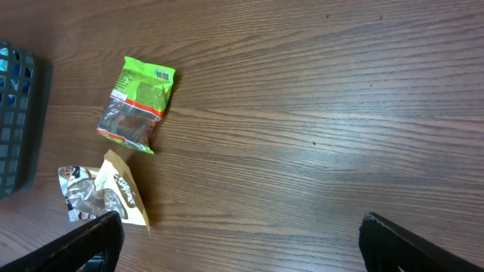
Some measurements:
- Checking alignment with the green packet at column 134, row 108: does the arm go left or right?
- Left
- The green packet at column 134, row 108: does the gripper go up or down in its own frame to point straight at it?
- Down
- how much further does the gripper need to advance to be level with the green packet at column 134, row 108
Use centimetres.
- Roughly 34.6 centimetres
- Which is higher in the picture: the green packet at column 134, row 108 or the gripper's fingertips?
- The green packet at column 134, row 108
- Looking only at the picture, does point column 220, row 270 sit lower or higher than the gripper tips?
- Lower
